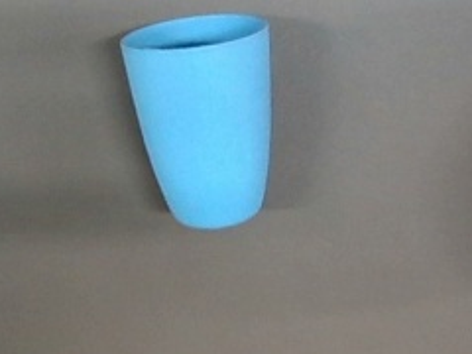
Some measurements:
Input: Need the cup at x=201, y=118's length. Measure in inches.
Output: 5 in
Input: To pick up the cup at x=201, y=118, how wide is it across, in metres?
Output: 0.07 m
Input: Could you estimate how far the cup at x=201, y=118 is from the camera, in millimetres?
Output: 387 mm
